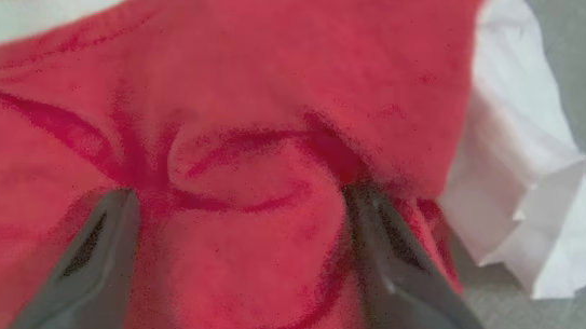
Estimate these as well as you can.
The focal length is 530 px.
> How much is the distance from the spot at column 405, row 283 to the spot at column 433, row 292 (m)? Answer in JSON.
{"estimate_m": 0.004}
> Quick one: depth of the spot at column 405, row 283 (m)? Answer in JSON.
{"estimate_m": 0.081}
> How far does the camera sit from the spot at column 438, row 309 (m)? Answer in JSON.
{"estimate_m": 0.076}
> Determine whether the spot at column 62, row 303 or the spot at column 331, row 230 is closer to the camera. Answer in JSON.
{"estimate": "spot at column 62, row 303"}
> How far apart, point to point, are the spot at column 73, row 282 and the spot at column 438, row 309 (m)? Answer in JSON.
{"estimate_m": 0.052}
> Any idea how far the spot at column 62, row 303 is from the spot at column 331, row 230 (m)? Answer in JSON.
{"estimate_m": 0.047}
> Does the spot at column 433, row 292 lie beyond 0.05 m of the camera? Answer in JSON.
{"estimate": true}
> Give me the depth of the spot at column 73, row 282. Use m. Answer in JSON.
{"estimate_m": 0.077}
